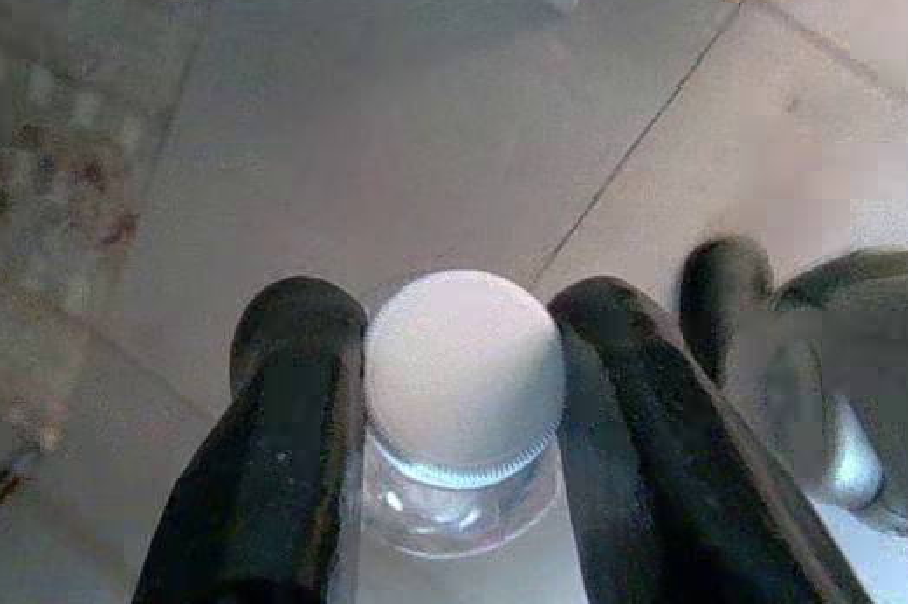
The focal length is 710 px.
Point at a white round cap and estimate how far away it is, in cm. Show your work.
Pixel: (463, 351)
Endpoints: (465, 271), (465, 487)
Size in the image = 487 − 271 = 216 px
True size ≈ 2.8 cm
Depth = focal length × true size / size in the image = 710 × 2.8 / 216 = 9.2 cm
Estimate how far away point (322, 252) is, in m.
0.664
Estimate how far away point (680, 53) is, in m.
0.570
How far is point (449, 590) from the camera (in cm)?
68.9
